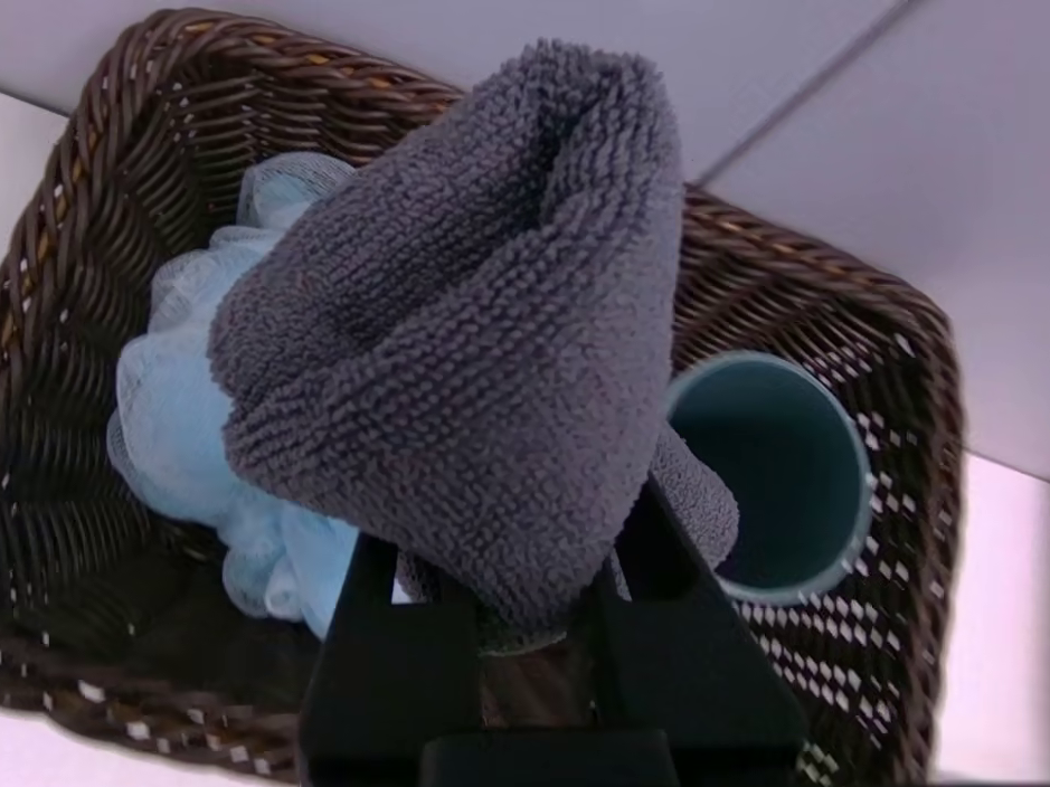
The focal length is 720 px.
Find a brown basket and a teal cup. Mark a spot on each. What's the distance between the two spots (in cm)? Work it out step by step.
Brown basket: pixel (72, 613), depth ≈ 19.4 cm
Teal cup: pixel (758, 417), depth ≈ 24.2 cm
Offset in the image plane ≈ 21.3 cm
Depth offset = 24.2 − 19.4 = 4.8 cm
Distance = √(offset in the image plane² + depth offset²) = √(21.3² + 4.8²) = 21.8 cm
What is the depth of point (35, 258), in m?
0.188
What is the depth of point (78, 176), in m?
0.195
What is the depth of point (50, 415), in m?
0.203
